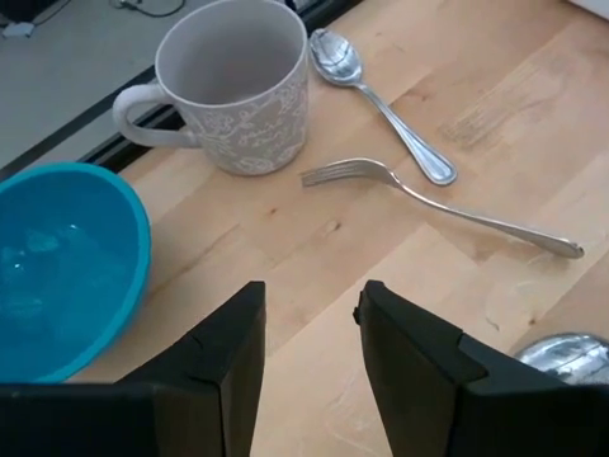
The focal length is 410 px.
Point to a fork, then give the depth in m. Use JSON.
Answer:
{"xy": [440, 208], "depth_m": 0.304}

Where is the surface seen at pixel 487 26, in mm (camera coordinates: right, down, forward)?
(164, -182, 381)

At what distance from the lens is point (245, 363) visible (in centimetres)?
7.3

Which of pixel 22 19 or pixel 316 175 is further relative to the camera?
pixel 22 19

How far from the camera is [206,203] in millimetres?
327

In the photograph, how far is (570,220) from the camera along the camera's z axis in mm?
293

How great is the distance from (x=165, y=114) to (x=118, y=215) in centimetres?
11.8

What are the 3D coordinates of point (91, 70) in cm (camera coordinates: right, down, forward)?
(-91.2, -67.8, 169.8)

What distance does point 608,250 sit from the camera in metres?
0.280

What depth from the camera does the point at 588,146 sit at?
12.45 inches

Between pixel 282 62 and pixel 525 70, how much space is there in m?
0.207

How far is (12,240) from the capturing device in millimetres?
278

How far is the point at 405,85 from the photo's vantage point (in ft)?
1.179

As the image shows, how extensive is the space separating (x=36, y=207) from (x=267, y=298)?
17.8 cm

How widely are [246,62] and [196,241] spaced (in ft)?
0.473

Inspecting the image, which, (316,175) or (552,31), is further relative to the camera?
(552,31)

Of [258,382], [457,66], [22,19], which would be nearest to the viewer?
[258,382]

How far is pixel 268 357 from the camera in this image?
0.270 m

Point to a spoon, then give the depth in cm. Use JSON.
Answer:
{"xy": [338, 59], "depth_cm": 35.8}
